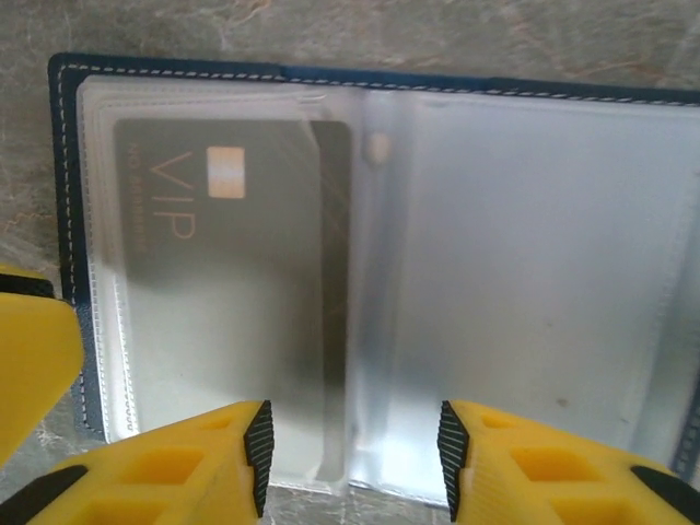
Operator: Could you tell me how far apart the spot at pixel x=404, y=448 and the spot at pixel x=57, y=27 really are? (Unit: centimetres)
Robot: ~13.6 centimetres
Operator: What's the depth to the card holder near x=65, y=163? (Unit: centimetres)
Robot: Maybe 11.0 centimetres.
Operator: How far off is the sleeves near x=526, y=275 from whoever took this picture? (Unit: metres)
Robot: Around 0.097 metres.
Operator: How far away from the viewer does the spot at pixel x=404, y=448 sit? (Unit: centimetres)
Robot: It's about 11.2 centimetres away.
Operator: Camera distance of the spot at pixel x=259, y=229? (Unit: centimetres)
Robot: The camera is 10.2 centimetres from the spot at pixel x=259, y=229.
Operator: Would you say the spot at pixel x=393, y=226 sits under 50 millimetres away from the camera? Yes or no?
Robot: no
